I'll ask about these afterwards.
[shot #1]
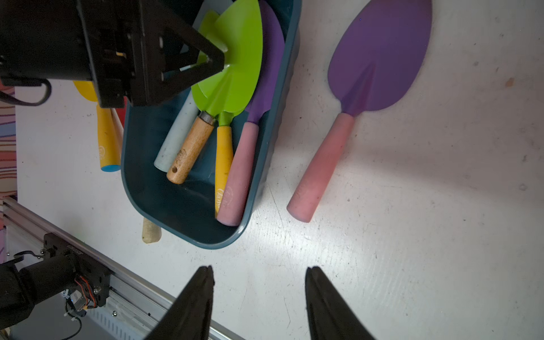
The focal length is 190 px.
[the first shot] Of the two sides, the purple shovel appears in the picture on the right.
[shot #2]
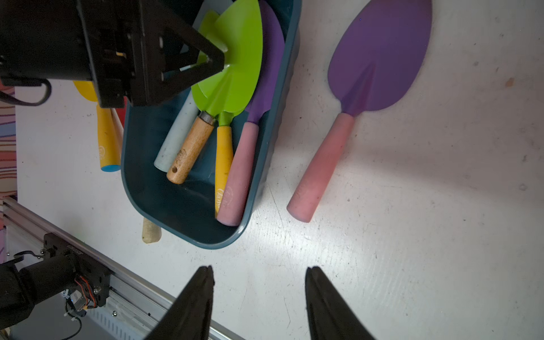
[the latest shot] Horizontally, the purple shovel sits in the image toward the right.
